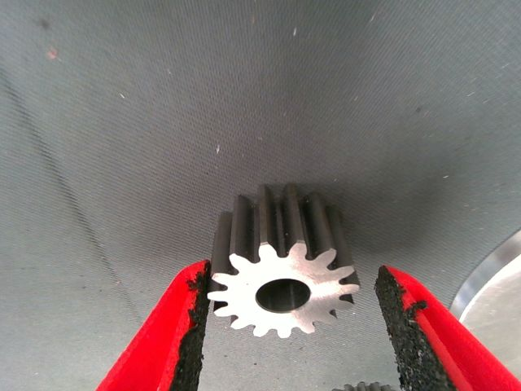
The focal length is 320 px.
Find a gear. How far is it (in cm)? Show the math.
Location: (282, 270)
Edge pixels: (213, 280), (345, 242)
Size in pixels = sqrt((345 - 213)^2 + (280 - 242)^2) = 137 px
Actual size: about 3.6 cm
Depth = focal length * actual size / size in pixels = 320 * 3.6 / 137 = 8.4 cm
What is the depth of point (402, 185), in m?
0.095
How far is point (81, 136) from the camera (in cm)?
8.2
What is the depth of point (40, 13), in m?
0.066
